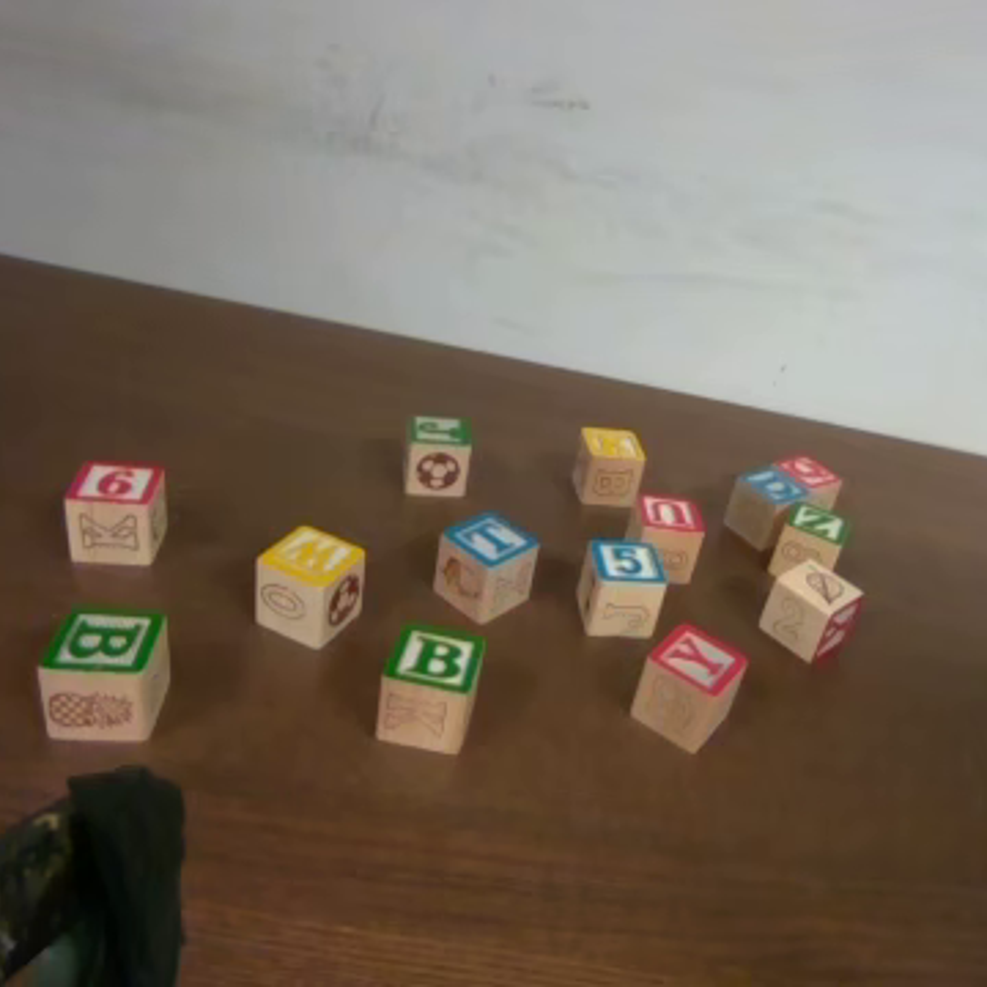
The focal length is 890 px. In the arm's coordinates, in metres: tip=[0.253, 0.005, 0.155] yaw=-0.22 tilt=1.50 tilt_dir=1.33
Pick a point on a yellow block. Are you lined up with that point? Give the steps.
Yellow block: pixel (311, 557)
Where the gripper would land if lowered vertically: below the picture
Offset right in the picture ≈ -0.091 m
Offset up in the picture ≈ 0.217 m
Picture right, in the arm's axes = (cos(yaw), sin(yaw)) = (cos(-0.22), sin(-0.22)) = (0.976, -0.218)
Picture up, in the arm's axes = (-sin(yaw), cos(yaw)) = (0.218, 0.976)
Move = offset right × picture right + offset up × picture up = -0.091 × (0.976, -0.218) + 0.217 × (0.218, 0.976) = (-0.042, 0.232) m
Goal = tip + move = (0.253, 0.005) + (-0.042, 0.232) = (0.211, 0.237) m
Distance to move = √((-0.042)² + 0.232²) = 0.236 m
Lined up (within 0.02 m)? 0.236 ≥ 0.02, so no
